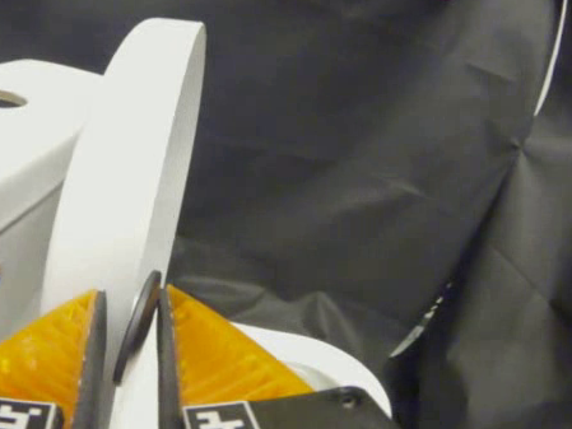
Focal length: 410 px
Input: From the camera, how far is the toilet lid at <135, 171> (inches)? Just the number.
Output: 5.4
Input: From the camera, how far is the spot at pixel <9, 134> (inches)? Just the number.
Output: 7.5
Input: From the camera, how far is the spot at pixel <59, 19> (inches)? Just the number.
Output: 26.0
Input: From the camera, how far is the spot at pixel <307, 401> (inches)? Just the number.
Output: 3.3
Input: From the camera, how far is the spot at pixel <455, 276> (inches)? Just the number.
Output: 49.5
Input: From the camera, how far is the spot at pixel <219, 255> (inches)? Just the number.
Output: 44.6
